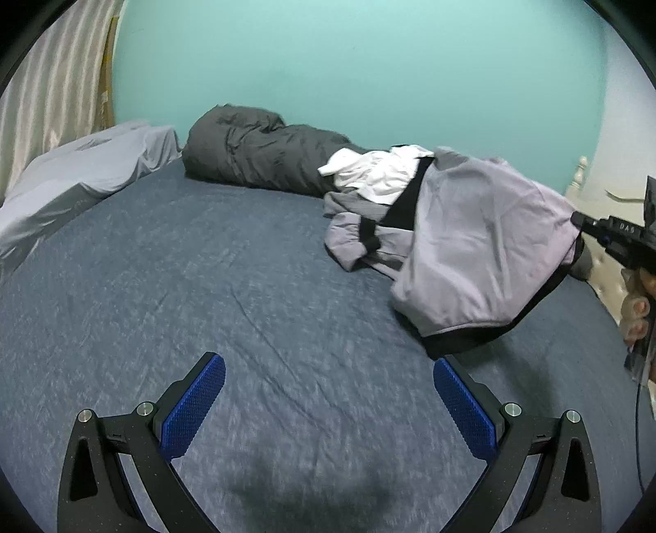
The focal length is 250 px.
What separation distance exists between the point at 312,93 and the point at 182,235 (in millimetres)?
827

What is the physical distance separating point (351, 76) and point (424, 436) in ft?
3.901

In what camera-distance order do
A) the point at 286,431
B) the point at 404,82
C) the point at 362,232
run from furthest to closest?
the point at 404,82
the point at 362,232
the point at 286,431

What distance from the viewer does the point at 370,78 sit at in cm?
80.1

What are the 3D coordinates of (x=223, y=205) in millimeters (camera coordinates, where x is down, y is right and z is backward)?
(-201, -292, -631)

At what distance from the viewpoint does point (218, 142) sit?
0.658 meters

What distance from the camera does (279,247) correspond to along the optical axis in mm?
536

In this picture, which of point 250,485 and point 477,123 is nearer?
point 250,485

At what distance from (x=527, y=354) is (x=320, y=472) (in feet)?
1.611

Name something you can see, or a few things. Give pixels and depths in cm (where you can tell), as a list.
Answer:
- white garment [377, 172]: 62.4 cm
- pale grey sheet [82, 172]
- lilac-grey jacket [484, 246]
- dark grey duvet [263, 156]: 67.7 cm
- blue bedsheet [205, 267]: 44.6 cm
- cream headboard post [580, 172]

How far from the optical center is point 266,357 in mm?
333

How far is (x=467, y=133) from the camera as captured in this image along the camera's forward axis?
876 mm

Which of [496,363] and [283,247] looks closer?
[496,363]

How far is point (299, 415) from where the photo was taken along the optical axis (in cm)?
27.7

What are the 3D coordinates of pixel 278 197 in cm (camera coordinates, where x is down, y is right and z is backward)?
(-24.4, -15.2, -72.2)

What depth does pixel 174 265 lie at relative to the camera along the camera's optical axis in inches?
16.82

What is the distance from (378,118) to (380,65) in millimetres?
255

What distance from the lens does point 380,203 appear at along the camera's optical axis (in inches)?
24.38
